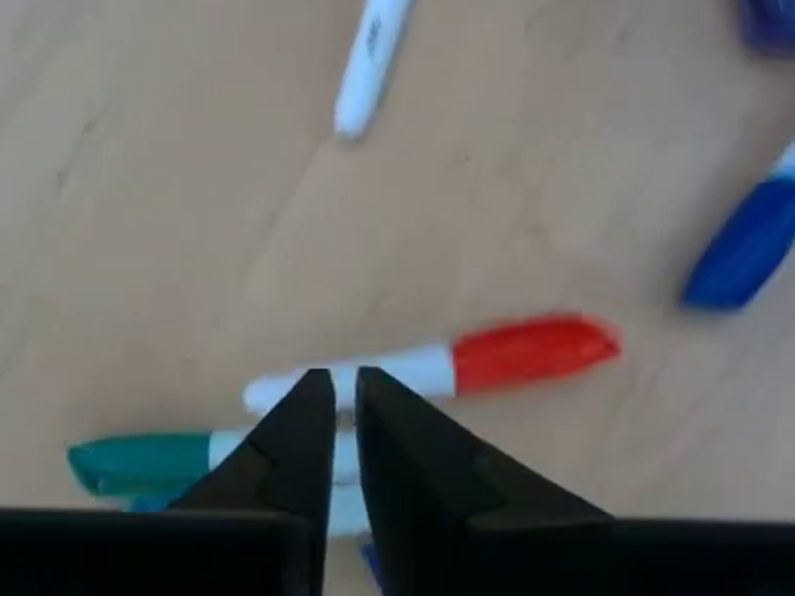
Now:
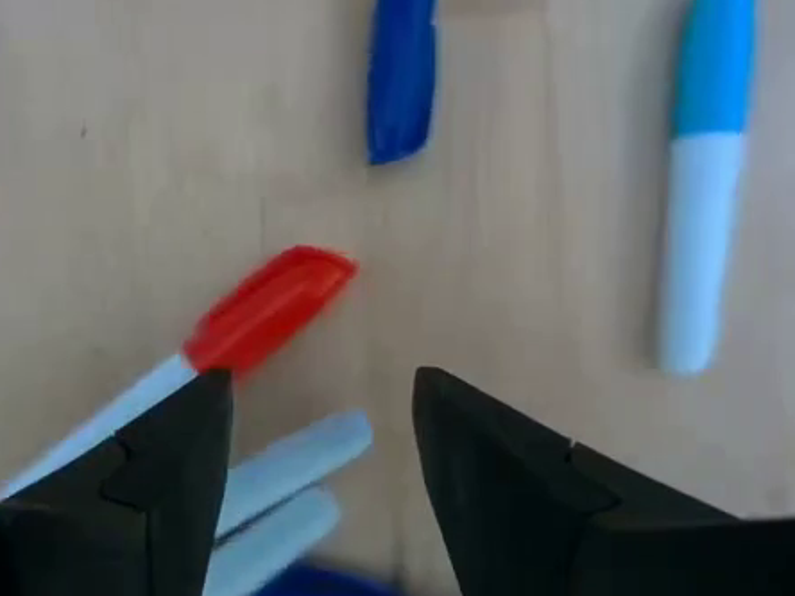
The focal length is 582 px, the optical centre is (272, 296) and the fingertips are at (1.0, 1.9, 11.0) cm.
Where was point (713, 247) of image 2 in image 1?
out of view
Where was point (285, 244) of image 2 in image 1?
[573, 308]
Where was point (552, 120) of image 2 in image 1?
out of view
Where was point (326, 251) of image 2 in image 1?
[605, 334]
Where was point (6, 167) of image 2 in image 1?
[396, 157]
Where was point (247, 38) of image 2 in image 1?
[630, 163]
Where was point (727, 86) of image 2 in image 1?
out of view
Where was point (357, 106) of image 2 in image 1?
[689, 256]
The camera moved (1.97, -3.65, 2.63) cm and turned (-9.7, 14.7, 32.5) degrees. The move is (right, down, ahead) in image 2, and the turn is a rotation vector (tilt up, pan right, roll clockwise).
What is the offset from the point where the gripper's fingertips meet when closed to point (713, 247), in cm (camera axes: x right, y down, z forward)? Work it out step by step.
In image 1: out of view, so can't triangulate
Depth by eye ≈ 12.2 cm
Right of the camera ≈ 9.4 cm
Down from the camera ≈ -1.0 cm
Offset = (right, down, depth) − fingertips = (9.4, -1.0, 12.2) − (1.0, 1.9, 11.0) = (8.4, -2.9, 1.2) cm
Between the fingers? no
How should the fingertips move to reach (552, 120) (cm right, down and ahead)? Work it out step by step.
In image 1: out of view, so can't triangulate
Depth by eye ≈ 12.9 cm
Right of the camera = (x − centre x) × depth ÷ focal length = (552 − 272) × 12.9 ÷ 582 = 6.2 cm
Down from the camera = (y − centre y) × depth ÷ focal length = (120 − 296) × 12.9 ÷ 582 = -3.9 cm
Offset = (right, down, depth) − fingertips = (6.2, -3.9, 12.9) − (1.0, 1.9, 11.0) = (5.2, -5.8, 1.9) cm
Between the fingers? no
